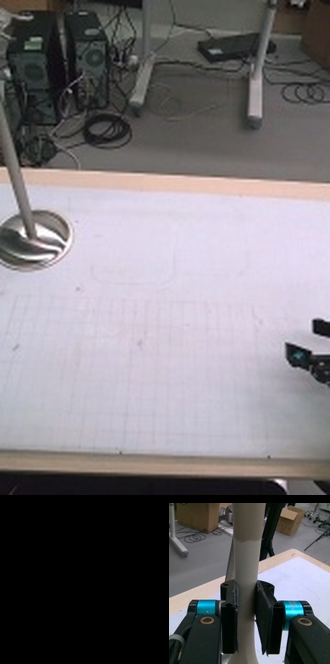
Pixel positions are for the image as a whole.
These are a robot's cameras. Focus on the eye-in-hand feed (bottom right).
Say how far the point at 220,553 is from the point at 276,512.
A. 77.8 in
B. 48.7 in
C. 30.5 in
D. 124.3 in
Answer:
C
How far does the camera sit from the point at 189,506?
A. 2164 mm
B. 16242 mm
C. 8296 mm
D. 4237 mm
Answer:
A
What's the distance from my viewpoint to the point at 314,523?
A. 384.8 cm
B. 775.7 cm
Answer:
A
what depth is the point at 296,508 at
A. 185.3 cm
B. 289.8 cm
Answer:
B
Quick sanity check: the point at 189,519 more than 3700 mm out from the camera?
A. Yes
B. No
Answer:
B
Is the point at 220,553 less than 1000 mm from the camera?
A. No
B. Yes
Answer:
A
